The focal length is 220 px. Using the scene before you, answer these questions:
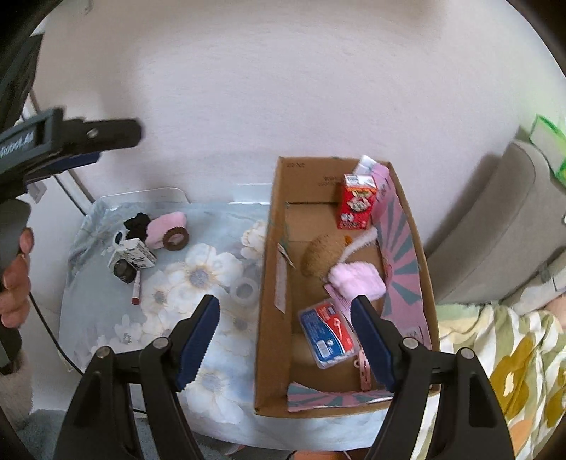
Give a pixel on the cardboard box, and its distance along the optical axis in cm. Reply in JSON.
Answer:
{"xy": [269, 318], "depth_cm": 17.1}

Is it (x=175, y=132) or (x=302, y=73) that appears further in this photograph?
(x=175, y=132)

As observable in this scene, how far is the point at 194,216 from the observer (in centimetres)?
35.2

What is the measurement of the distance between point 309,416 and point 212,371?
0.151 metres

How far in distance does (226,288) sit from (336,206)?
0.683 ft

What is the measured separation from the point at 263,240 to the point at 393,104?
26.0cm

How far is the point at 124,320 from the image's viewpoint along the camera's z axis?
0.252 meters

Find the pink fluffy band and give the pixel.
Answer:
[166, 224]

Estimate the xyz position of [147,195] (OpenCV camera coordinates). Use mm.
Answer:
(-276, -89, 377)

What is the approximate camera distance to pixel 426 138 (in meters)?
0.228

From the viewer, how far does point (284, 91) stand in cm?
21.4

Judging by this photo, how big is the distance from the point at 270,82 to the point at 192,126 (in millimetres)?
127

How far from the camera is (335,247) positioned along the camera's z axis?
0.249 m

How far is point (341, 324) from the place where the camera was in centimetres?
21.7

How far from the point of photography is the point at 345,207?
278 millimetres

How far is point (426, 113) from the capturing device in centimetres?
19.9

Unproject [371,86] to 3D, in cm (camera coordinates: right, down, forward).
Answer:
(10.5, -17.8, 19.1)

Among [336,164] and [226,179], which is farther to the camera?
[226,179]

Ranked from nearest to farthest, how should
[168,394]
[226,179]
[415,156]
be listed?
1. [168,394]
2. [415,156]
3. [226,179]
